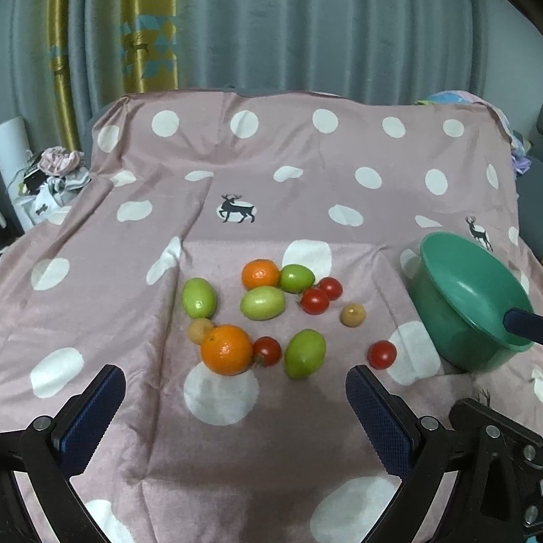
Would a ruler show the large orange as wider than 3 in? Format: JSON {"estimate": false}
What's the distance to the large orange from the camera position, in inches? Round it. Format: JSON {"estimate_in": 9}
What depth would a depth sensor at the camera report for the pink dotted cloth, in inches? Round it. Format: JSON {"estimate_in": 12}
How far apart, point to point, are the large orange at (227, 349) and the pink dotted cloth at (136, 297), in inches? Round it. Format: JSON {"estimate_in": 6}
